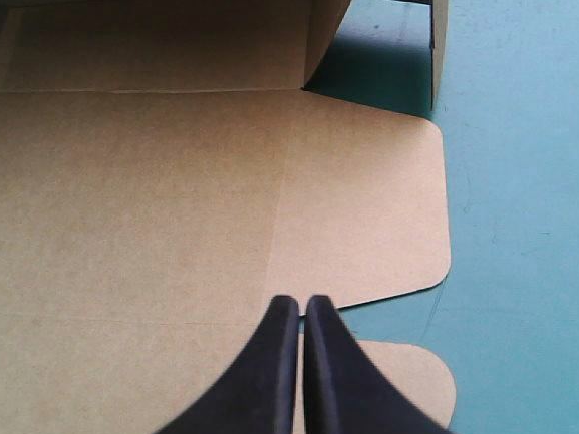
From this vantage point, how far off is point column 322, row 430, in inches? 2.7 in
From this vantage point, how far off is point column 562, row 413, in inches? 8.7 in
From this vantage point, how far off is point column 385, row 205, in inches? 11.5 in
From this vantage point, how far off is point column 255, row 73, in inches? 14.6 in
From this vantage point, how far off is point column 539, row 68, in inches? 13.4 in
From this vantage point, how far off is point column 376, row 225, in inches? 11.2 in
